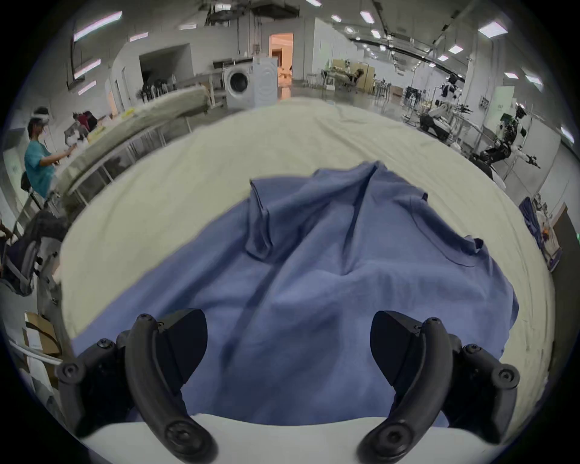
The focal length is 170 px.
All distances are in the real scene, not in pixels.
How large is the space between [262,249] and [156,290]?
0.110 m

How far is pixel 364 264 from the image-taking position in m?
0.147

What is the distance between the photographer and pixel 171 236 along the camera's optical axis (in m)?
0.180

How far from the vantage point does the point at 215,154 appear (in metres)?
0.306

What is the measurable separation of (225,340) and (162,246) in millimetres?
139

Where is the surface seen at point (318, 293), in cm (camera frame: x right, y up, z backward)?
(2.1, -4.5, -12.2)

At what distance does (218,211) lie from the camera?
20.6 centimetres

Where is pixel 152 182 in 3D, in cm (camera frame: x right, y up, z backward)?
(-26.9, 9.8, -25.7)

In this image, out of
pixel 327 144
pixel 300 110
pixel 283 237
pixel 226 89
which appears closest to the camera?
pixel 283 237

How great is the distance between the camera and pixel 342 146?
0.332 m

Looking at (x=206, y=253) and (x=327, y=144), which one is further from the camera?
(x=327, y=144)

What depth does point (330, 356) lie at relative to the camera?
0.330 feet

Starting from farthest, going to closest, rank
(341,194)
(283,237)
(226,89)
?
1. (226,89)
2. (341,194)
3. (283,237)

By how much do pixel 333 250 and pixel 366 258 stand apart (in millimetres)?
34

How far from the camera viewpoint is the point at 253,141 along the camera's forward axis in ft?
1.115

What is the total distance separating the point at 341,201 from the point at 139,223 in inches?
11.33

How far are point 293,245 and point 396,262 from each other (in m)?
0.107

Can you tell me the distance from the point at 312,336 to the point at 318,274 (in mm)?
50

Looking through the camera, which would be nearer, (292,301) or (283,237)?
(292,301)

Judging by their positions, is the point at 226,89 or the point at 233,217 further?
the point at 226,89

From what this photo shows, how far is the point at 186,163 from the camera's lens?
29.2 cm

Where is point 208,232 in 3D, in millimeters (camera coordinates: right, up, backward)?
(-81, 1, -159)

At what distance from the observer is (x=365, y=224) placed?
7.07 inches
